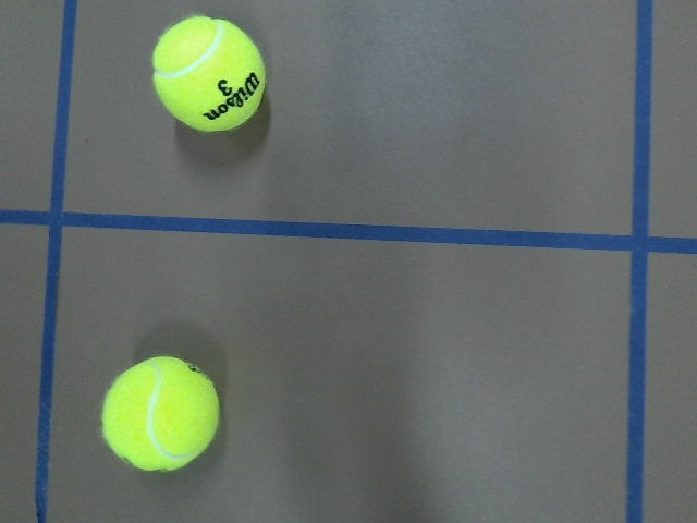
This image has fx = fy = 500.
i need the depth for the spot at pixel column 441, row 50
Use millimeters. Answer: 332 mm
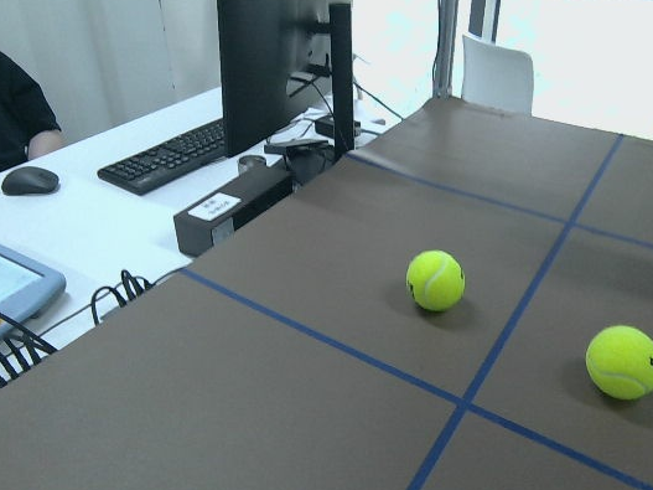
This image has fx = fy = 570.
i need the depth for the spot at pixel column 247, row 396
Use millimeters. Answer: 578 mm
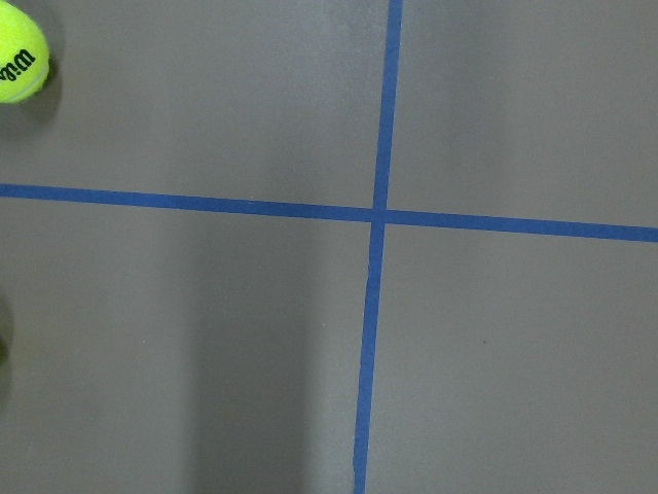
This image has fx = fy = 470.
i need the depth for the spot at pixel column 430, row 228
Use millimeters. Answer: 344 mm
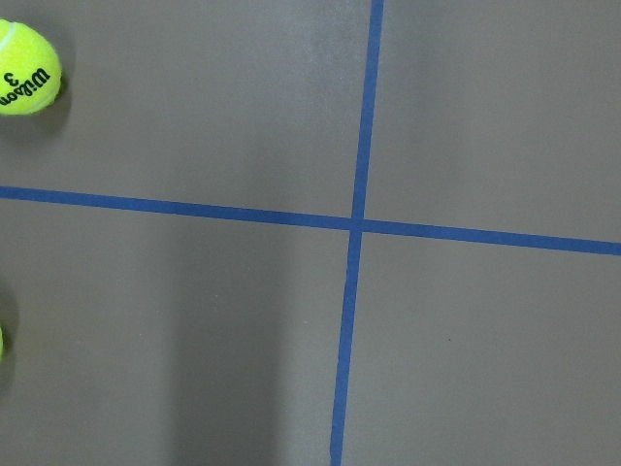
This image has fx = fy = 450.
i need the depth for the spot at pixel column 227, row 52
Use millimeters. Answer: 373 mm
